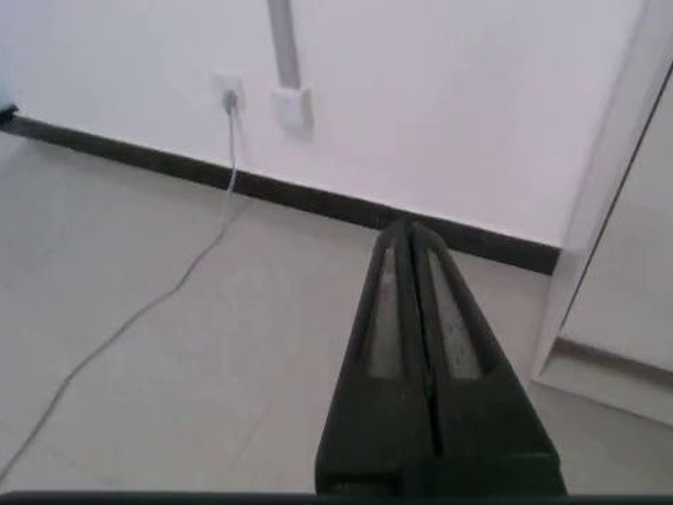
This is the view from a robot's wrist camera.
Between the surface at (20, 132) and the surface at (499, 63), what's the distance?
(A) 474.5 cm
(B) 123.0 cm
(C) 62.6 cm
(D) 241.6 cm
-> (B)
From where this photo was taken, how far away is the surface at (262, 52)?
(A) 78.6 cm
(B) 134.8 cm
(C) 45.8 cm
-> (A)
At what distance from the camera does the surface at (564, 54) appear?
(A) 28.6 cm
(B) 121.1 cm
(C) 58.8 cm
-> (C)
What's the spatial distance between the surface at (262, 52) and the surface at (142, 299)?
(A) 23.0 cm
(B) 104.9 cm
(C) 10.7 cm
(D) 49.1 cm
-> (D)
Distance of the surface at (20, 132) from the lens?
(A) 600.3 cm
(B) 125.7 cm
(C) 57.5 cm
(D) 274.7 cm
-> (B)
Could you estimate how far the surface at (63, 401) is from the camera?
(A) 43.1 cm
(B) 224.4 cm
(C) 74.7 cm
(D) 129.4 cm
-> (C)
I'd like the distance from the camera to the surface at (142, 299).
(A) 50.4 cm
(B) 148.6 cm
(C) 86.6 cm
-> (C)
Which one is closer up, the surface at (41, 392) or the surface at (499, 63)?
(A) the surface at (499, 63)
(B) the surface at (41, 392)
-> (A)
